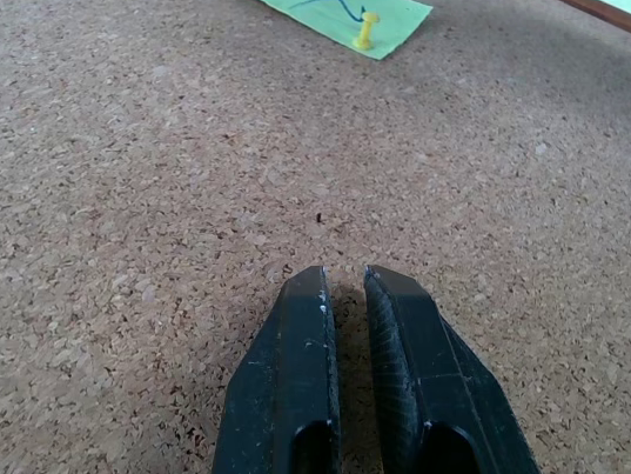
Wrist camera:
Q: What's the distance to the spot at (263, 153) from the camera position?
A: 13.2 cm
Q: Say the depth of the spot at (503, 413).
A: 6.4 cm
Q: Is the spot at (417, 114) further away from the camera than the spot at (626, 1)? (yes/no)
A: no
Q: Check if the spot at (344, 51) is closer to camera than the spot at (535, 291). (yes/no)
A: no
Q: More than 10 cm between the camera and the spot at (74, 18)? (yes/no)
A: yes
